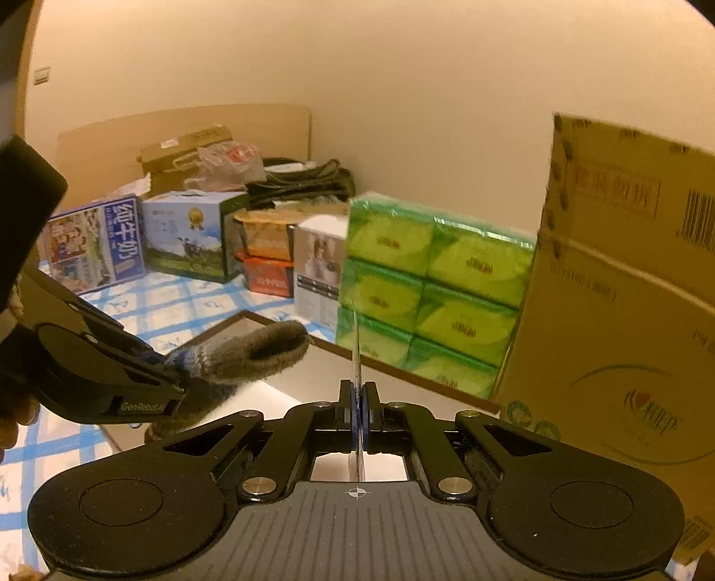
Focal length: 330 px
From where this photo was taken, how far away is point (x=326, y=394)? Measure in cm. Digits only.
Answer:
40.5
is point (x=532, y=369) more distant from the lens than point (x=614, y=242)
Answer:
Yep
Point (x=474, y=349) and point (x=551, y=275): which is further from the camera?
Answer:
point (x=474, y=349)
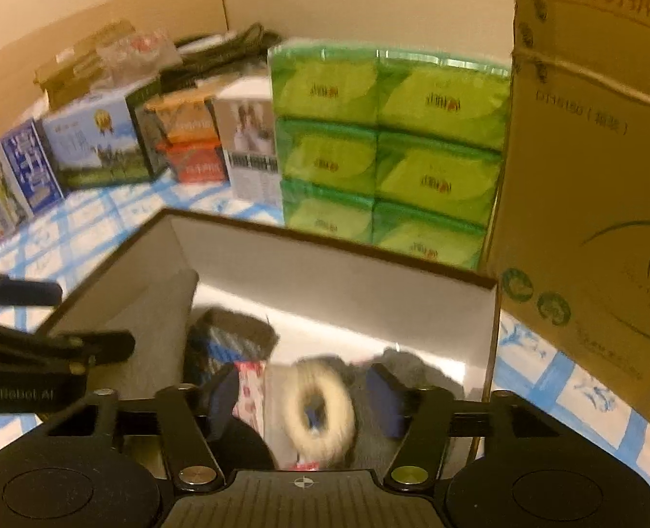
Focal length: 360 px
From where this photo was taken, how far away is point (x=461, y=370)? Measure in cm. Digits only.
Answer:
31.2
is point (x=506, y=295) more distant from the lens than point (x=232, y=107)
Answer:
Nope
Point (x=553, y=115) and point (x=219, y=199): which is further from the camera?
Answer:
point (x=219, y=199)
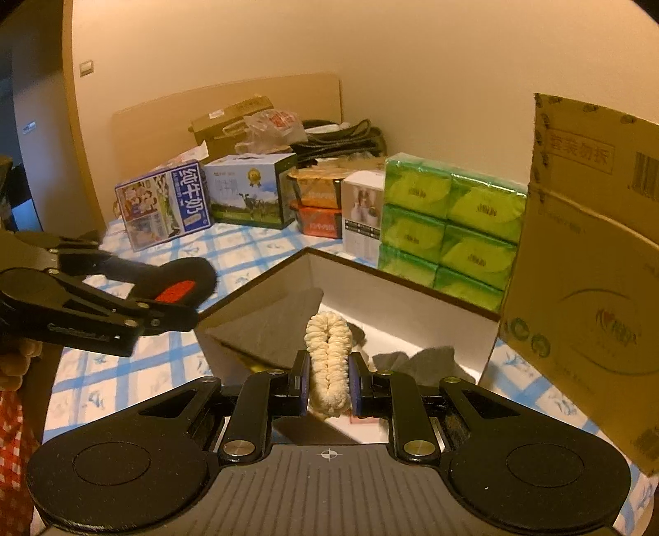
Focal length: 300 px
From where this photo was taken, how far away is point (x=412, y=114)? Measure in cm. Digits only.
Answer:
118.3
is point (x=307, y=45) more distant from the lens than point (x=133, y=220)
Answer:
Yep
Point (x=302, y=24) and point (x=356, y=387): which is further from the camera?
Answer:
point (x=302, y=24)
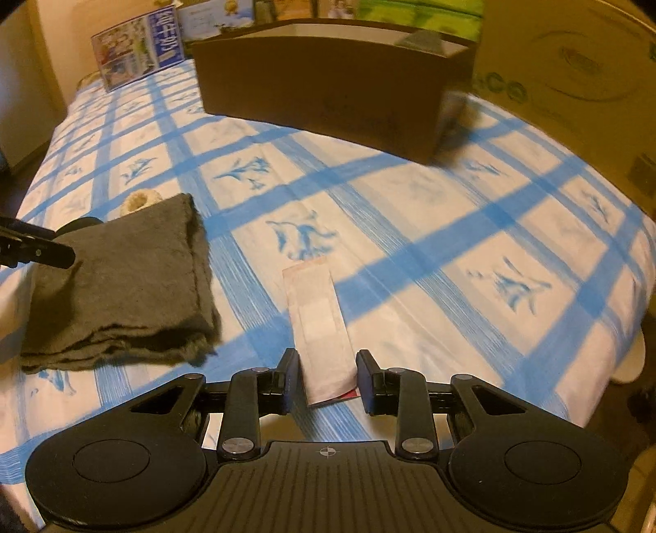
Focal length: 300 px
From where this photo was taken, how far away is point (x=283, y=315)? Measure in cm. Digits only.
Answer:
18.7
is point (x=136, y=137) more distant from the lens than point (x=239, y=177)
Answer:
Yep
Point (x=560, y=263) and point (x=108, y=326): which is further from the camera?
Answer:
point (x=560, y=263)
